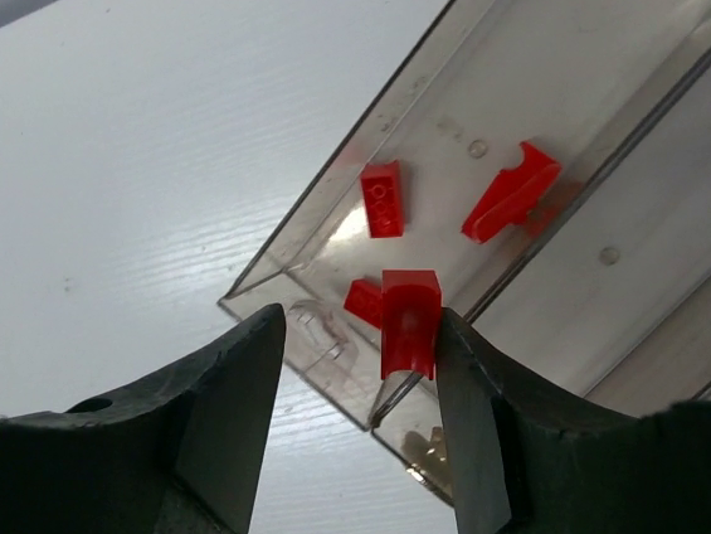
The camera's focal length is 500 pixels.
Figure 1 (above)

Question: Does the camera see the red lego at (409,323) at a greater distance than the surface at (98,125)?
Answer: nope

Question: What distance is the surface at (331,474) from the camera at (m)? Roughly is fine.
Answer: I'd estimate 0.28 m.

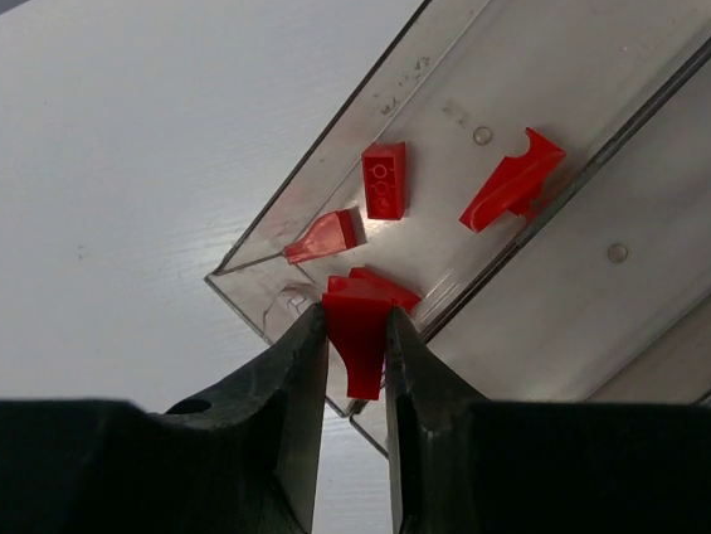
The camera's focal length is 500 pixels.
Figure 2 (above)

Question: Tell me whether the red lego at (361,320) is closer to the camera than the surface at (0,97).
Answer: yep

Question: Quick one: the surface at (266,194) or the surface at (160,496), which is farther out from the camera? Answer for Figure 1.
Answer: The surface at (266,194).

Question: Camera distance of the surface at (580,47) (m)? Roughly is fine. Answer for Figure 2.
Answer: Its depth is about 0.20 m.

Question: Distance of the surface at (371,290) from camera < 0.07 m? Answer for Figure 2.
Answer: nope

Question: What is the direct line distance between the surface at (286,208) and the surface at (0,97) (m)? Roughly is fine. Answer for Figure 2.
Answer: 0.21 m

